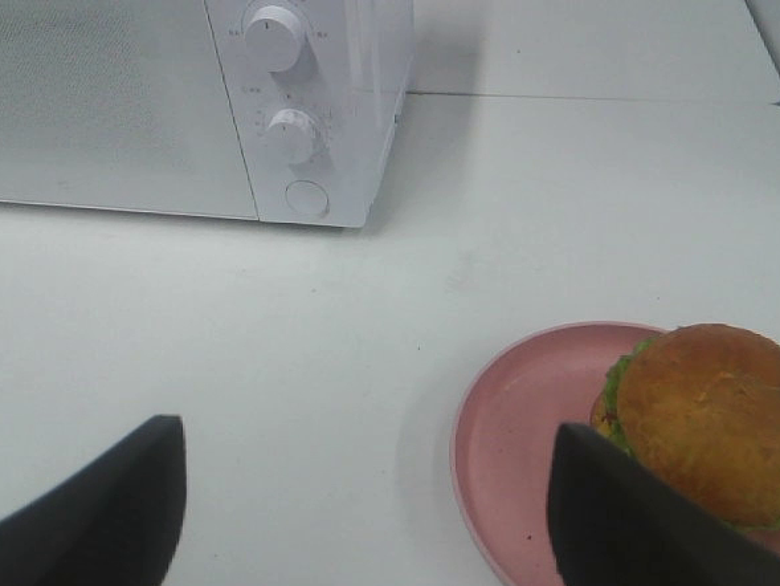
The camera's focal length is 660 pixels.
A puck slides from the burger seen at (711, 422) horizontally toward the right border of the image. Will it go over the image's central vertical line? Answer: no
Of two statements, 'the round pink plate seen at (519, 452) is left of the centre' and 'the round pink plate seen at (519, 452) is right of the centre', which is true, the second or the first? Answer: the second
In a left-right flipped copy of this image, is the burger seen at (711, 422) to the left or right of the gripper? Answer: left
